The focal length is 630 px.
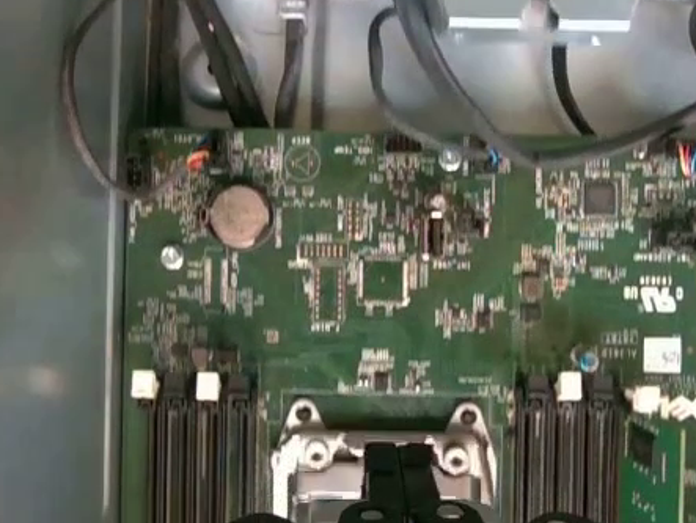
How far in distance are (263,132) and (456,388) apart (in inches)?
4.32

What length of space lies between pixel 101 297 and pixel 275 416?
70 millimetres

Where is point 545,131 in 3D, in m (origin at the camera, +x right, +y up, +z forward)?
(0.072, 0.047, 0.222)

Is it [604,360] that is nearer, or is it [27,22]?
[27,22]

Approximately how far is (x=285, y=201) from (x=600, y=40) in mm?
114

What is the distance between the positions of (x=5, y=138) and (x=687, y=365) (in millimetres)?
218

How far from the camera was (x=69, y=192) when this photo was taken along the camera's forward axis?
18.1 cm

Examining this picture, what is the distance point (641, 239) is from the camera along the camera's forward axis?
8.28 inches

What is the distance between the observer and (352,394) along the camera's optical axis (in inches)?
8.47

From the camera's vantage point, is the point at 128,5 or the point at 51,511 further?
the point at 128,5

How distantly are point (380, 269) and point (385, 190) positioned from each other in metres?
0.027

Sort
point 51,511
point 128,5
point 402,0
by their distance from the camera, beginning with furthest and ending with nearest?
point 128,5
point 51,511
point 402,0

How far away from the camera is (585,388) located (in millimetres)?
205

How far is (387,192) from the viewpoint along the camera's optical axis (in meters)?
0.212

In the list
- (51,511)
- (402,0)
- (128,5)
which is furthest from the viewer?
(128,5)

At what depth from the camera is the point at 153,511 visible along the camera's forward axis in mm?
217

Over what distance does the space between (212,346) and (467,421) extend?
0.091 m

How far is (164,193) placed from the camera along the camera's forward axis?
0.704 ft

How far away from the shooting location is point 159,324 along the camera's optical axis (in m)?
0.216

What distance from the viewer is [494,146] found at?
181mm

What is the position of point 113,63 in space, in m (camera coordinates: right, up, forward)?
(-0.077, 0.066, 0.204)

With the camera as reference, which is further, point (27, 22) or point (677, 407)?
point (677, 407)

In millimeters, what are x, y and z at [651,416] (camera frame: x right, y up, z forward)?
(94, -48, 192)
